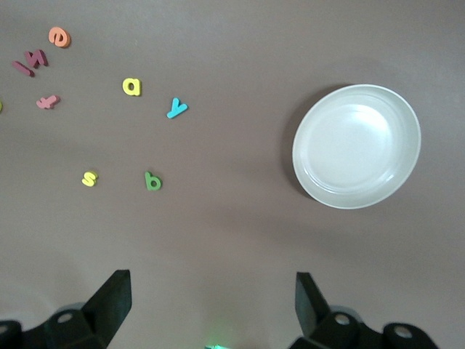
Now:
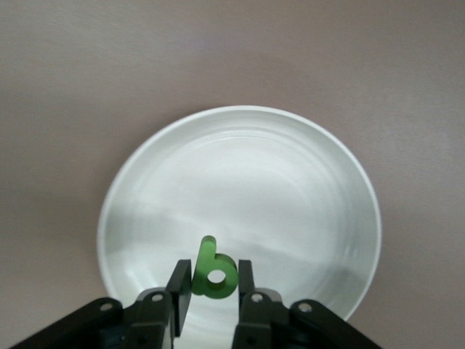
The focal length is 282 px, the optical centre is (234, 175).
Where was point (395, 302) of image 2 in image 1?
[425, 182]
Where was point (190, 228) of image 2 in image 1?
[327, 143]
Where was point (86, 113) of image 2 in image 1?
[283, 89]
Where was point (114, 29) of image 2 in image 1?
[299, 49]
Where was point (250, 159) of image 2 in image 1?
[358, 109]
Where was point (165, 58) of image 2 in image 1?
[321, 62]
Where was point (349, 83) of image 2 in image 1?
[409, 70]
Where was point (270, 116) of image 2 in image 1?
[372, 89]
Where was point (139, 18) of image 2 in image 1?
[311, 44]
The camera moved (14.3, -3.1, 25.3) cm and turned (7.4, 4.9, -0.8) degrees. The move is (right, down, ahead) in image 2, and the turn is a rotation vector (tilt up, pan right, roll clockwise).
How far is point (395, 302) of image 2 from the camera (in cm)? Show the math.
In image 1: (425, 182)
Lens distortion: small
Corrected for the turn = (425, 182) rotated by (-7.4, -4.9, 0.8) degrees = (393, 220)
Shift in y = 220 - 302 = -82 px
Pixels from centre = 220 - 175 = 45 px
Depth = (focal length · move down - pixels from centre · move ahead) / shift = (282 · (-3.1) - 45 · 25.3) / (-82) = (-874.2 - 1138.5) / (-82) = -2012.7 / (-82) = 24.5 cm
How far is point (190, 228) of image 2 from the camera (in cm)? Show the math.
In image 1: (327, 143)
Lens distortion: small
Corrected for the turn = (327, 143) rotated by (-7.4, -4.9, 0.8) degrees = (301, 181)
Shift in x = 301 - 190 = 111 px
Pixels from centre = 301 - 234 = 67 px
Depth = (focal length · move right - pixels from centre · move ahead) / shift = (282 · 14.3 - 67 · 25.3) / 111 = (4032.6 - 1695.1) / 111 = 2337.5 / 111 = 21.1 cm
